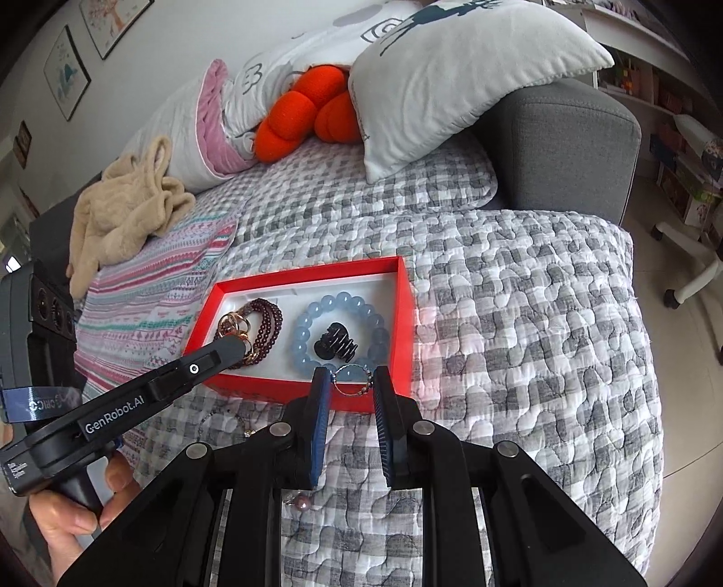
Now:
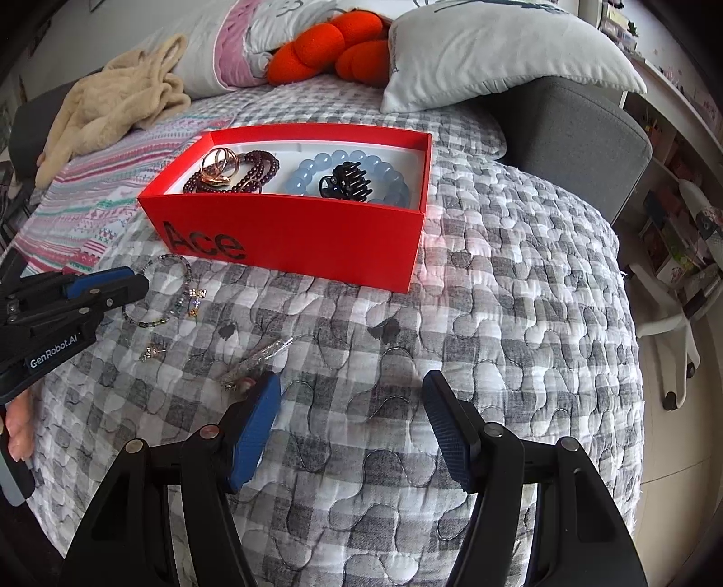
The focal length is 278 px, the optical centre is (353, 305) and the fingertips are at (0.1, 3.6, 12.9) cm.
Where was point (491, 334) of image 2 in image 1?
[483, 434]
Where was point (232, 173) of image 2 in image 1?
[247, 329]
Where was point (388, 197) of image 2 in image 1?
[371, 350]
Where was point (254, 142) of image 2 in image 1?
[256, 289]
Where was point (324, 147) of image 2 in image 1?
[314, 290]
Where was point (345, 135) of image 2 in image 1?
[329, 273]
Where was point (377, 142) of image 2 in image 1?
[358, 273]
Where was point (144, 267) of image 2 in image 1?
[202, 409]
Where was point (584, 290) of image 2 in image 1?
[585, 349]
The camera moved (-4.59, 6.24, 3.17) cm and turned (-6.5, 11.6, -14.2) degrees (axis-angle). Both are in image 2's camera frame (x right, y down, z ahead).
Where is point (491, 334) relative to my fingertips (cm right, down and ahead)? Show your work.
Same point in image 1: (483, 434)
Lens distortion: significant, but it mostly cancels in the depth
Corrected for the turn = (483, 434) rotated by (6.5, -11.6, 14.2) degrees = (388, 410)
Disparity in x = 388 - 491 = -103 px
Pixels from centre = 388 - 353 = 35 px
Depth = (focal length · move right - pixels from centre · move ahead) / disparity = (278 · (-4.59) - 35 · 3.17) / (-103) = (-1276.02 - 110.95) / (-103) = -1386.97 / (-103) = 13.5 cm
Right of the camera ≈ 7.4 cm
Down from the camera ≈ 1.6 cm
Offset = (right, down, depth) - fingertips = (7.4, 1.6, 13.5) - (0.1, 3.6, 12.9) = (7.3, -2.0, 0.6) cm
Between the fingers? no
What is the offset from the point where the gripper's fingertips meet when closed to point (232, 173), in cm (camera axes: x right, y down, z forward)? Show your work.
Same point in image 1: (247, 329)
Lens distortion: too large to triangulate
Depth by eye ≈ 16.7 cm
Right of the camera ≈ -8.5 cm
Down from the camera ≈ -9.3 cm
Offset = (right, down, depth) - fingertips = (-8.5, -9.3, 16.7) - (0.1, 3.6, 12.9) = (-8.6, -12.9, 3.8) cm
Between the fingers? no
